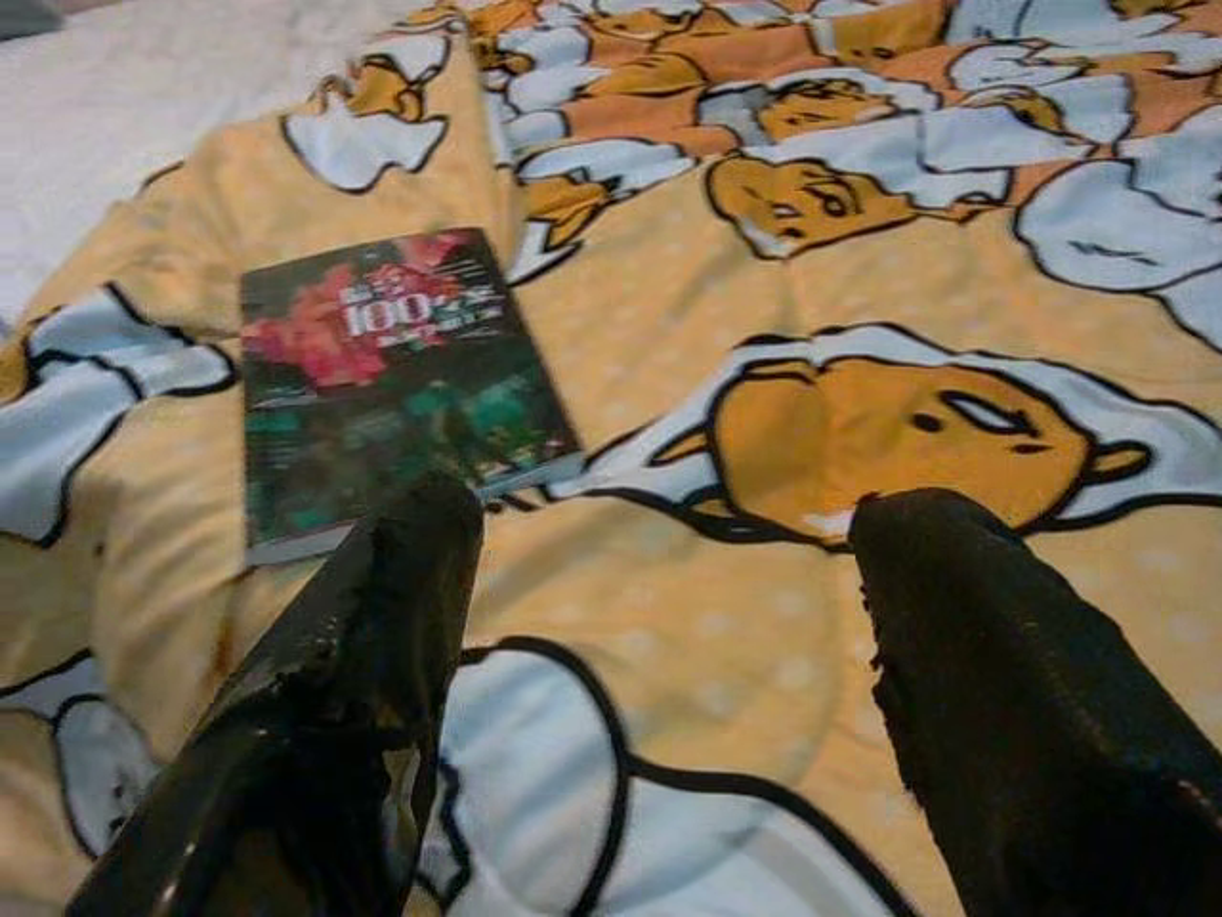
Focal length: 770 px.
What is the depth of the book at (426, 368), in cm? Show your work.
Physical size ≈ 13.8 cm
Edges: (244, 425), (529, 337)
Size in pixels = sqrt((529 - 244)^2 + (425 - 337)^2) = 298 px
Depth = focal length * physical size / size in pixels = 770 * 13.8 / 298 = 35.7 cm
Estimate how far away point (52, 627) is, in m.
0.41
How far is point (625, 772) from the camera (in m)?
0.23
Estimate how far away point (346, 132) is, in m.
0.53
